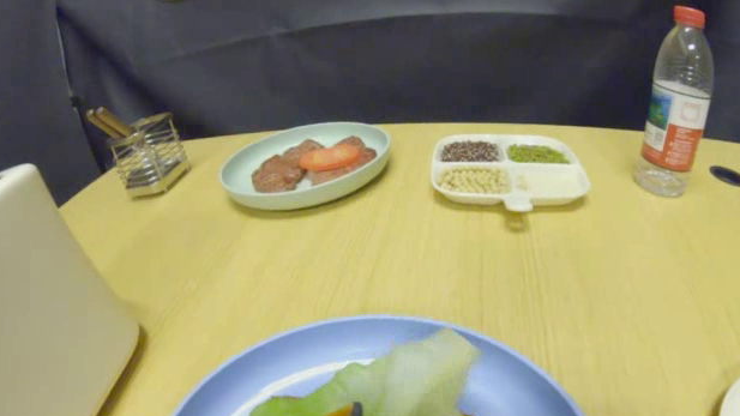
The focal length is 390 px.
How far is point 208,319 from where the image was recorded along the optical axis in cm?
25.5

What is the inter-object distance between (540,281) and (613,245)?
88mm

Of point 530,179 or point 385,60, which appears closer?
point 530,179

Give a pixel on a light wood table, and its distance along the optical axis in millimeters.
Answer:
[587,278], 247 millimeters

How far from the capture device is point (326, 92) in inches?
27.55

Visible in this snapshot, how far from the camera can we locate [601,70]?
0.560 metres

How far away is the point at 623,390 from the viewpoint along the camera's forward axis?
155mm

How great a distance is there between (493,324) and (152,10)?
92.3 centimetres

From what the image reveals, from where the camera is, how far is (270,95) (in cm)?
72.1

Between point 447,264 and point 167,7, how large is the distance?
2.725 feet

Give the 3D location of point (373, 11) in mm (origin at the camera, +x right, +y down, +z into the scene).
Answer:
(-3, -404, 604)

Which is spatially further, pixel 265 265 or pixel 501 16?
pixel 501 16

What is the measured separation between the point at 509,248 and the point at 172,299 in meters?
0.280

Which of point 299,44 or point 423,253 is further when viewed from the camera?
point 299,44

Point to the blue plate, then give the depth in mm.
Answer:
(540, 398), 141 mm

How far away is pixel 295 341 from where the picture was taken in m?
0.198

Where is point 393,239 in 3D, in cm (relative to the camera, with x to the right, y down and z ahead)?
(2.0, 3.0, 32.7)

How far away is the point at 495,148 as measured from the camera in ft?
1.483

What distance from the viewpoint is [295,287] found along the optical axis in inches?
11.02
